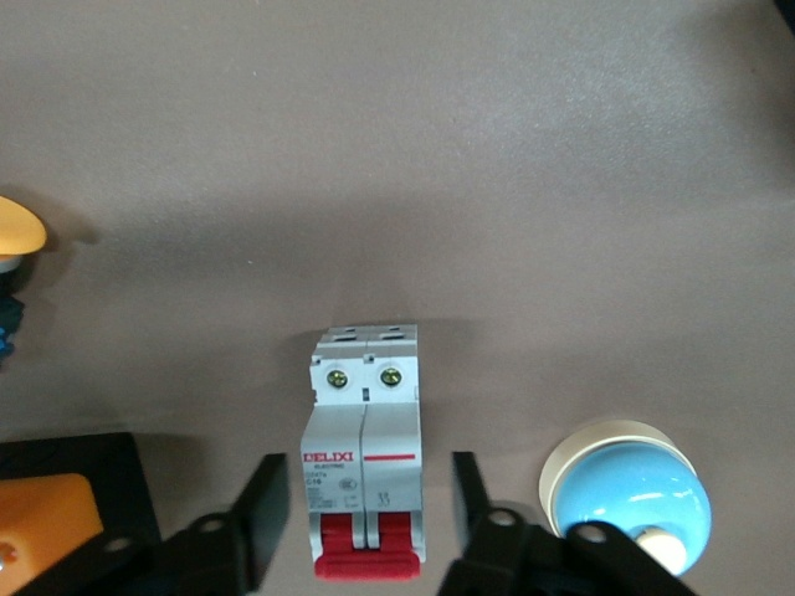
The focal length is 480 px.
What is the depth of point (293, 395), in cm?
20.8
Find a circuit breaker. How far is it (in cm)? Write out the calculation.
Pixel: (365, 447)
Edge pixels: (300, 455), (421, 450)
Size in the image = √((421 - 300)² + (455 - 450)²) = 121 px
Actual size ≈ 3.6 cm
Distance from the camera = focal length × actual size / size in the image = 480 × 3.6 / 121 = 14.3 cm
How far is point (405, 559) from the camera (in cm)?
14.3
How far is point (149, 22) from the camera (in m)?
0.172
